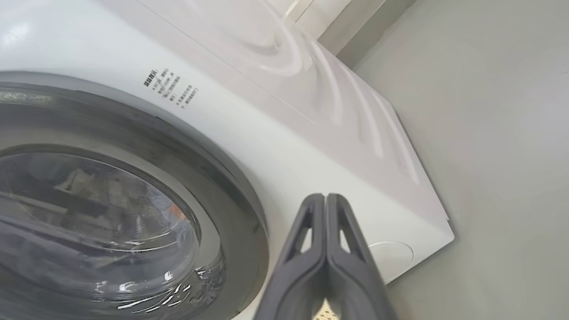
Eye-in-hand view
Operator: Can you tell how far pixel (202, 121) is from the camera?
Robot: Maybe 41.5 cm.
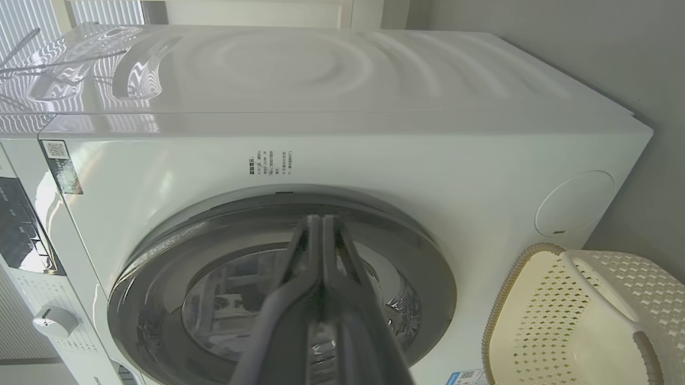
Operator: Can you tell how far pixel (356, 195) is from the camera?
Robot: Maybe 44.2 cm.
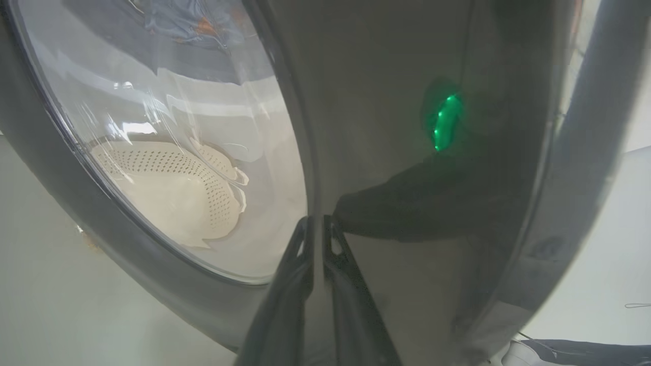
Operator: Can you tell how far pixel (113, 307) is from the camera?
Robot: Maybe 47.7 cm.
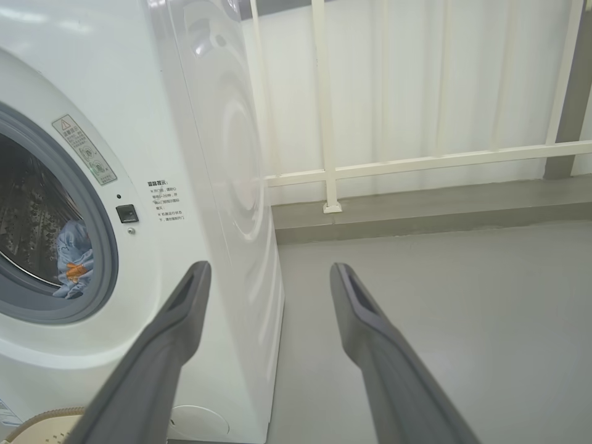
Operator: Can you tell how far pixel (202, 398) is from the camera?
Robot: Maybe 45.1 cm.
